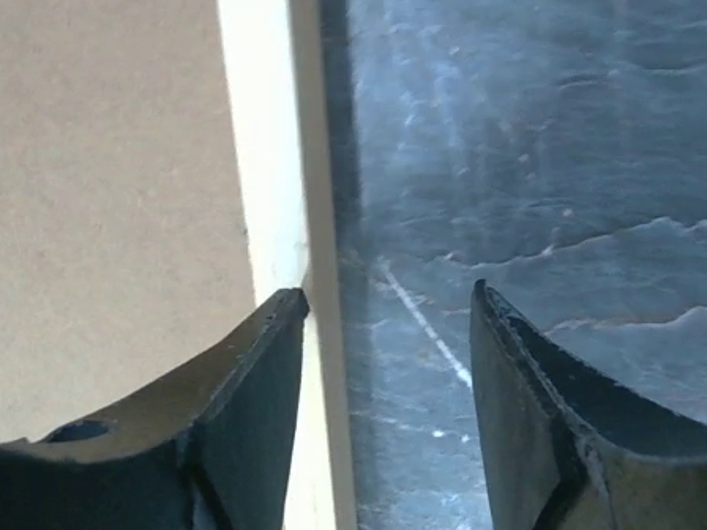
- Work out how far point 679,10 is from point 41,319. (Unit: inches)
= 7
- Is point 535,350 in front of point 276,238, as seen from the camera? Reply YES or NO.
= YES
- Based on this photo, what's the distance between point 587,328 and point 535,350? (Unit: inches)
= 2
